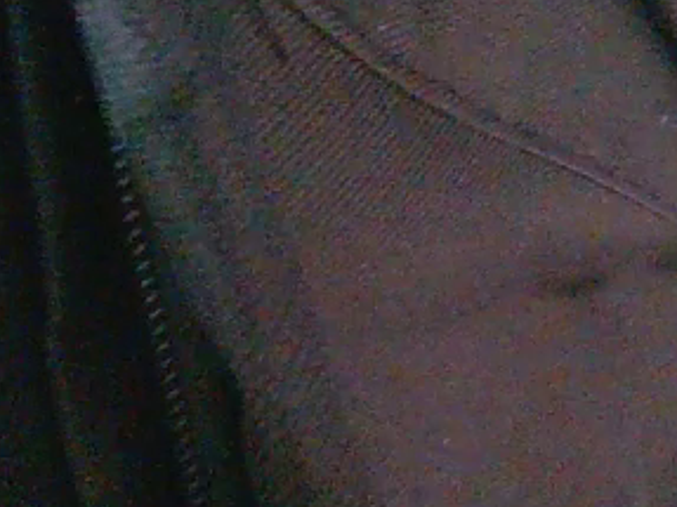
- In three-dimensional space, how far apart are the spot at column 253, row 486 and the spot at column 291, row 446? Report lengths in inches.
- ~0.2 inches.
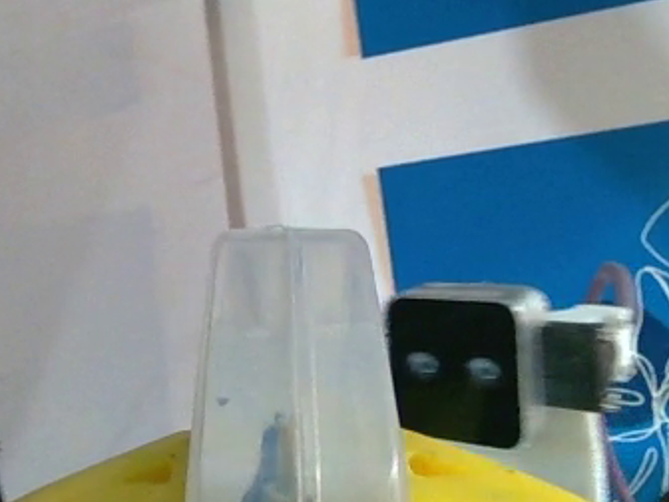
- In three-dimensional space, how far apart are the spot at column 417, row 114 and the spot at column 357, row 224? Report lengths in inches.
- ~4.8 inches.
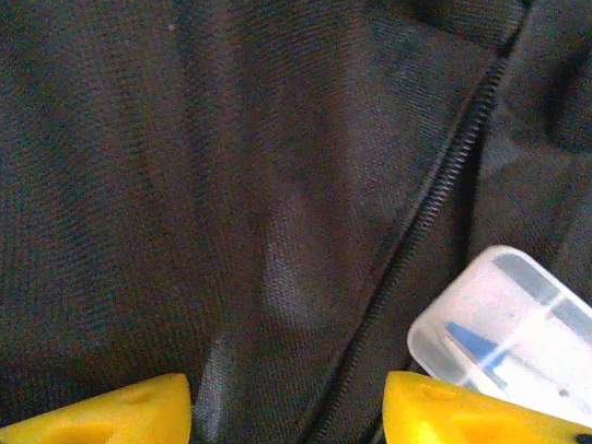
- In three-dimensional space, how far apart are the spot at column 522, row 158 and the spot at column 147, row 328? Report lengths in inches.
- ~4.3 inches.
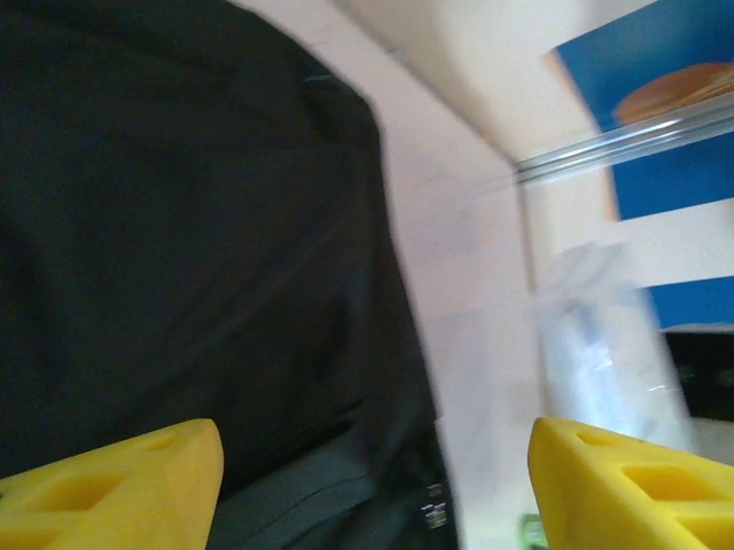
- In three-dimensional space, how far apart are the spot at column 593, row 429 and the spot at column 381, row 301? Report lengths in inches.
- ~7.2 inches.
